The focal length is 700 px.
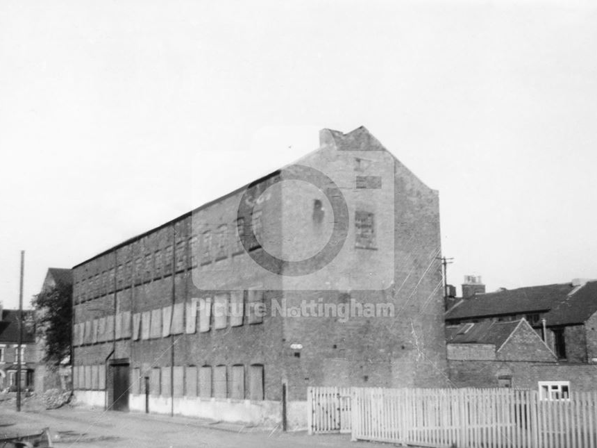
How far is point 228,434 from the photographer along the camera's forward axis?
2309cm

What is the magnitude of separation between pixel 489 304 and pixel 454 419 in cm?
3693

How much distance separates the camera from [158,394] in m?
33.9

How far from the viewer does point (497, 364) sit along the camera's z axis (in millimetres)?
31227

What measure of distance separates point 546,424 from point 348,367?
9455mm

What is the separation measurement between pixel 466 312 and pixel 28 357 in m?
47.9

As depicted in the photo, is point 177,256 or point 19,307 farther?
point 19,307

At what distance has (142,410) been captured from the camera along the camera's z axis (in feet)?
116

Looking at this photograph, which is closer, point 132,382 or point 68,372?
point 132,382

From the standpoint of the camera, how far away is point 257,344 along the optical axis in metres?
26.0

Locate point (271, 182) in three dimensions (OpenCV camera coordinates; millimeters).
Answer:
(-992, -1544, 26055)

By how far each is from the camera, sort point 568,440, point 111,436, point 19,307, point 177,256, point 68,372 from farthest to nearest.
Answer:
point 68,372 → point 19,307 → point 177,256 → point 111,436 → point 568,440

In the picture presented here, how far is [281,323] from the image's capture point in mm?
24605

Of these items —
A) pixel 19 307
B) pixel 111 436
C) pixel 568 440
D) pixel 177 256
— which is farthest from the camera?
pixel 19 307

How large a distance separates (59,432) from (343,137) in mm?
14965

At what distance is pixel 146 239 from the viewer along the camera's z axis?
36.8 metres

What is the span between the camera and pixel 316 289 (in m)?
25.4

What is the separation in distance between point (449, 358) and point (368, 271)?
22.8ft

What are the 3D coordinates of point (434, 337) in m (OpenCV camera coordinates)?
(5.44, 4.52, 28.09)

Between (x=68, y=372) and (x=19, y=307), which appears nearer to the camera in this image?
(x=19, y=307)

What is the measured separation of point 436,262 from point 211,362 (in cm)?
1022

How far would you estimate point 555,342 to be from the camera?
45884 mm

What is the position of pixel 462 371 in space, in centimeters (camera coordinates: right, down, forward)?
(681, 613, 2920)
